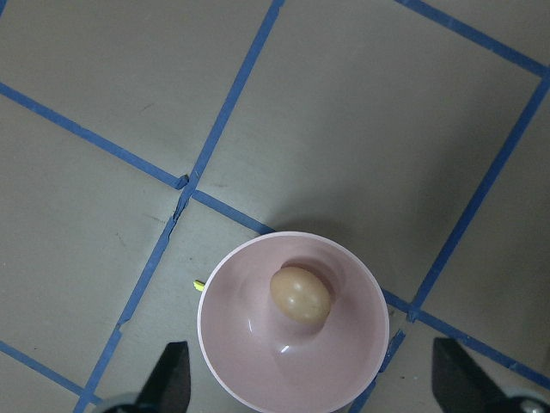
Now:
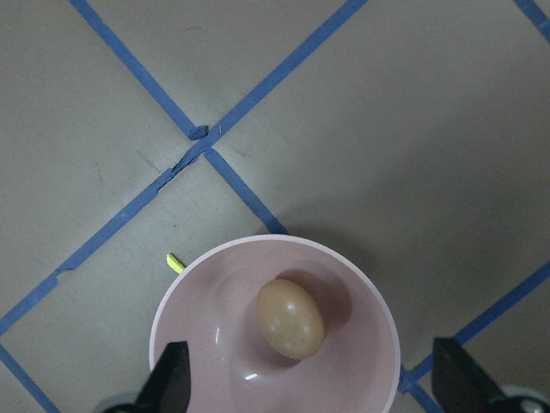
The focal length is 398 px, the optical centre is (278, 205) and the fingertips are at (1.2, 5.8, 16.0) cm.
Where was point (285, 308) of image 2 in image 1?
[293, 288]
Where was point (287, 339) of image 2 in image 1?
[303, 310]
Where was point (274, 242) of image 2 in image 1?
[266, 241]
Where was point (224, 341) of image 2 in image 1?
[259, 330]
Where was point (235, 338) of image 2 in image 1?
[267, 325]
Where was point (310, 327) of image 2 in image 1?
[316, 295]
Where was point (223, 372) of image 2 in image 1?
[267, 353]
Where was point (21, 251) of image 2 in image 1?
[86, 321]
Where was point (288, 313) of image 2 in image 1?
[296, 291]
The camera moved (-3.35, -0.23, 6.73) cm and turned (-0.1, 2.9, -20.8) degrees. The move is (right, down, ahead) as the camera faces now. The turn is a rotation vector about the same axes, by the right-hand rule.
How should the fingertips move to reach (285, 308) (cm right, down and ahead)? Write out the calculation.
Match in image 1: (293, 288)
Lens distortion: small
With the camera's turn undone = (293, 288) rotated by (0.1, -2.9, 20.8) degrees = (243, 284)
Shift in x = 243 - 285 = -42 px
Pixels from centre = 243 - 278 = -35 px
Depth = (focal length * move right - pixels from centre * move ahead) / shift = (398 * (-3.35) - (-35) * 6.73) / (-42) = (-1333.3 - (-235.55)) / (-42) = -1097.75 / (-42) = 26.1 cm
Right of the camera = (x - centre x) * depth / focal length = (285 - 278) * 26.1 / 398 = 0.5 cm
Down from the camera = (y - centre y) * depth / focal length = (308 - 205) * 26.1 / 398 = 6.8 cm
Offset = (right, down, depth) - fingertips = (0.5, 6.8, 26.1) - (1.2, 5.8, 16.0) = (-0.7, 1.0, 10.1) cm
Between the fingers? no
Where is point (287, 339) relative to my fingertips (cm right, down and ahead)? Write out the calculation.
Match in image 1: (303, 310)
Lens distortion: small
With the camera's turn undone = (303, 310) rotated by (0.1, -2.9, 20.8) degrees = (244, 308)
Shift in x = 244 - 287 = -43 px
Pixels from centre = 244 - 278 = -34 px
Depth = (focal length * move right - pixels from centre * move ahead) / shift = (398 * (-3.35) - (-34) * 6.73) / (-43) = (-1333.3 - (-228.82)) / (-43) = -1104.48 / (-43) = 25.7 cm
Right of the camera = (x - centre x) * depth / focal length = (287 - 278) * 25.7 / 398 = 0.6 cm
Down from the camera = (y - centre y) * depth / focal length = (339 - 205) * 25.7 / 398 = 8.7 cm
Offset = (right, down, depth) - fingertips = (0.6, 8.7, 25.7) - (1.2, 5.8, 16.0) = (-0.6, 2.9, 9.7) cm
Between the fingers? no
